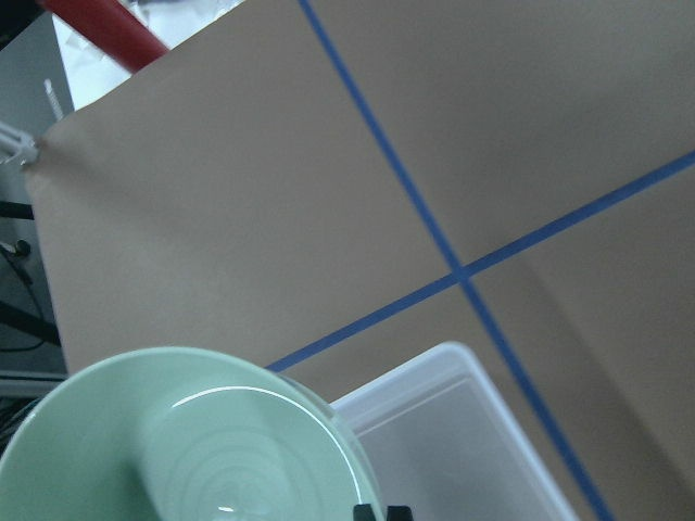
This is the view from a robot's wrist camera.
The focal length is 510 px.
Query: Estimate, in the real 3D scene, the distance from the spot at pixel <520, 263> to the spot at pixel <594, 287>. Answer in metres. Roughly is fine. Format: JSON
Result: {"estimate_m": 0.05}
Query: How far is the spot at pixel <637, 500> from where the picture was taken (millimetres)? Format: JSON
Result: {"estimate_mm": 330}
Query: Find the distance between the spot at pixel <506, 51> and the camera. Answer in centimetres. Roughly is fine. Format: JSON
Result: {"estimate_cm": 44}
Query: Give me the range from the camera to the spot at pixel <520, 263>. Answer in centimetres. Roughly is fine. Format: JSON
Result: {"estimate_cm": 39}
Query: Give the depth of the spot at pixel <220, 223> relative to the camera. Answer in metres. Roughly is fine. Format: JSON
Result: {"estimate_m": 0.49}
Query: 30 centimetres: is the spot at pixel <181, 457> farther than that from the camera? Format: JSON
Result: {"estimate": false}
